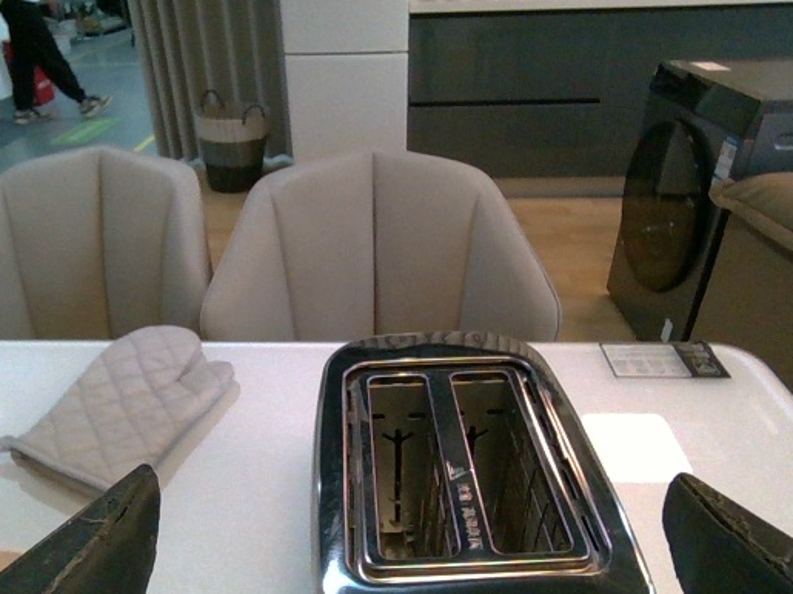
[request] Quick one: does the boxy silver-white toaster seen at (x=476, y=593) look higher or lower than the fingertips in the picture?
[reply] lower
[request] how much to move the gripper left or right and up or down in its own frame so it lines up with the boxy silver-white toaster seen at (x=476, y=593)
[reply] right 4.1 centimetres; down 15.1 centimetres
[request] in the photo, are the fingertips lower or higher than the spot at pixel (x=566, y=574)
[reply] higher
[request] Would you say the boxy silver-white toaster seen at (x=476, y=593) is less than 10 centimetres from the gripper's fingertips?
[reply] no
